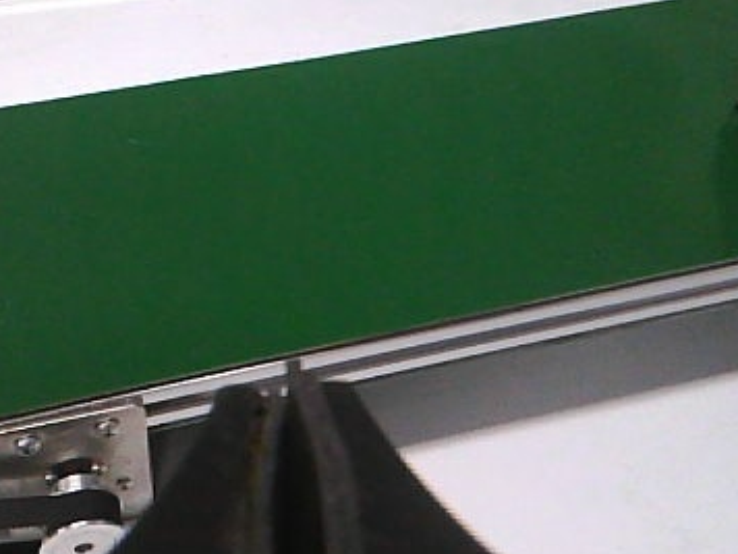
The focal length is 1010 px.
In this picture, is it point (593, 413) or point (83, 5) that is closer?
point (593, 413)

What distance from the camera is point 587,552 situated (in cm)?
36.7

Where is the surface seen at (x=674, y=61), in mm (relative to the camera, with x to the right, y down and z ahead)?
(129, -92, 441)

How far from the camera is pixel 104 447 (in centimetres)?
32.1

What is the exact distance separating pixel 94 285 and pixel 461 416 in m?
0.149

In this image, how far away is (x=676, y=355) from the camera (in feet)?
1.391

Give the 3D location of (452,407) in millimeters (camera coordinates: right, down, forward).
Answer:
(32, 50, 401)

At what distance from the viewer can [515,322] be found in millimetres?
348

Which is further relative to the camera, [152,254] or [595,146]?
[595,146]

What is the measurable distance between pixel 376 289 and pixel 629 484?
0.398ft

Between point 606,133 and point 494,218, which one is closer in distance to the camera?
point 494,218

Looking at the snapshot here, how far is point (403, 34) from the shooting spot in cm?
55.6

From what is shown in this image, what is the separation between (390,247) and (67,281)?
0.370 feet

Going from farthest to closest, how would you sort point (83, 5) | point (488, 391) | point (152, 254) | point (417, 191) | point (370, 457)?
point (83, 5), point (488, 391), point (417, 191), point (152, 254), point (370, 457)

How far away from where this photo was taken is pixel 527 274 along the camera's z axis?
1.166ft

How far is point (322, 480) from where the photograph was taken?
0.095 metres

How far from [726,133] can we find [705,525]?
149mm

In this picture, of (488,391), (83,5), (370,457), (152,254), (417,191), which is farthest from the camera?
(83,5)

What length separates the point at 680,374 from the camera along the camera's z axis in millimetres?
418

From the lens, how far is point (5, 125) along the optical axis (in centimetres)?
38.9

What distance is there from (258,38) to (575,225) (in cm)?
24.6

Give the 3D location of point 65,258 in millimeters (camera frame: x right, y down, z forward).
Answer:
(-106, -6, 347)

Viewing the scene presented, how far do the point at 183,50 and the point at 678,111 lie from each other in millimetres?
257
